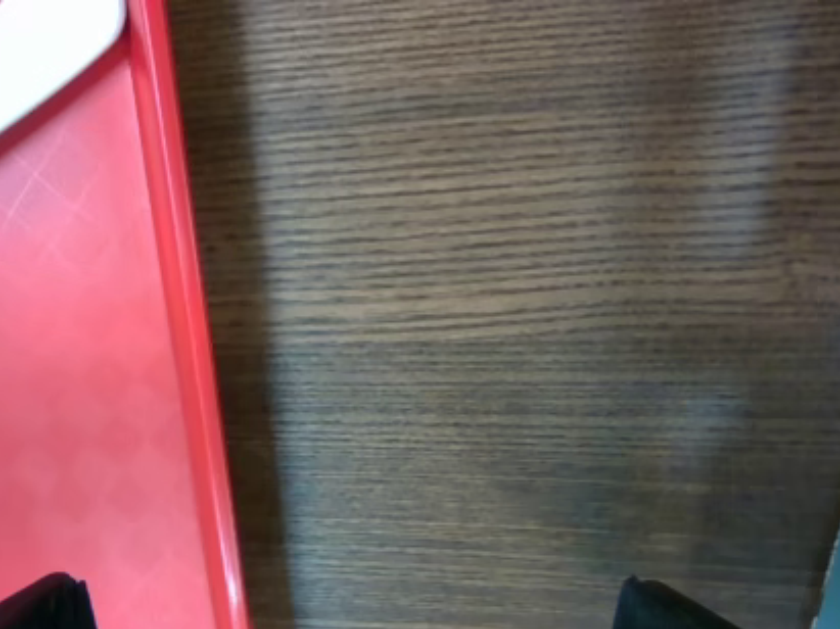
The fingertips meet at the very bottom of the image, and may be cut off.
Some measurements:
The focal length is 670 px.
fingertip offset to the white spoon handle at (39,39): left by 7 centimetres, then up by 8 centimetres, then forward by 9 centimetres
